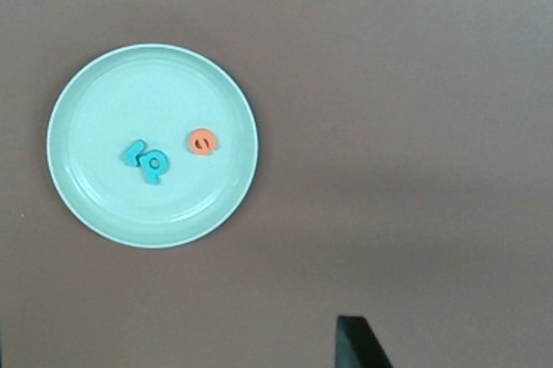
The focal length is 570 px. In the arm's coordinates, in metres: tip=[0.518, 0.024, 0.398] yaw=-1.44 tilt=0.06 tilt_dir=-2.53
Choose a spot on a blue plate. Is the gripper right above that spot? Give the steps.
Blue plate: pixel (155, 192)
Going straight down, the gripper lands at: (183, 113)
Error right in the picture ≈ -0.030 m
Error up in the picture ≈ -0.080 m
Picture right, in the arm's axes = (cos(yaw), sin(yaw)) = (cos(-1.44), sin(-1.44)) = (0.130, -0.991)
Picture up, in the arm's axes = (-sin(yaw), cos(yaw)) = (0.991, 0.130)
Move = error right × picture right + error up × picture up = -0.030 × (0.130, -0.991) + (-0.080) × (0.991, 0.130) = (-0.083, 0.019) m
Goal = tip + move = (0.518, 0.024) + (-0.083, 0.019) = (0.435, 0.043) m
Distance to move = √((-0.083)² + 0.019²) = 0.085 m
Lined up (within 0.02 m)? 0.085 ≥ 0.02, so no
